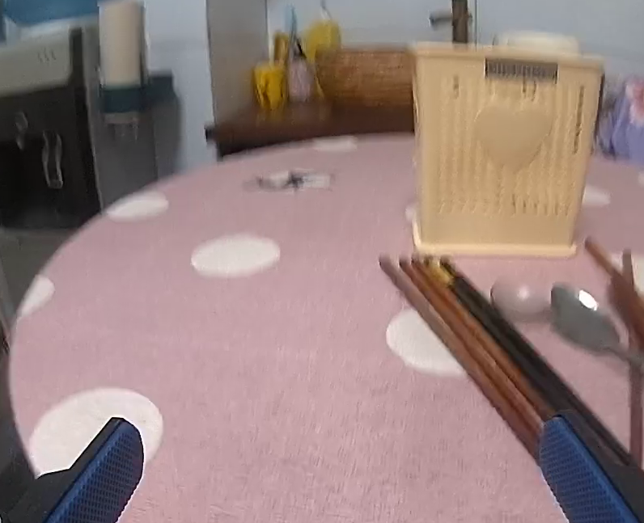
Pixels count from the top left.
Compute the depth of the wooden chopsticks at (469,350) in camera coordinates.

25.1 cm.

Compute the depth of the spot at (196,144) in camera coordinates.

109.4 cm.

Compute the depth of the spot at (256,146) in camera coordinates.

102.8 cm.

